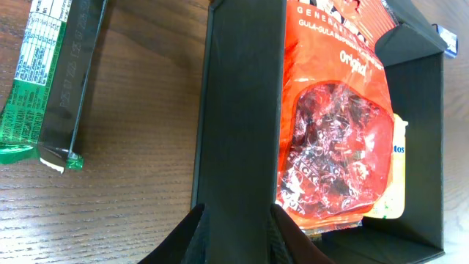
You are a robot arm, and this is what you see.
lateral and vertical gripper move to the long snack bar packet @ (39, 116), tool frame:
91 millimetres to the left; 31 millimetres up.
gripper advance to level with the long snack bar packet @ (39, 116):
31 millimetres.
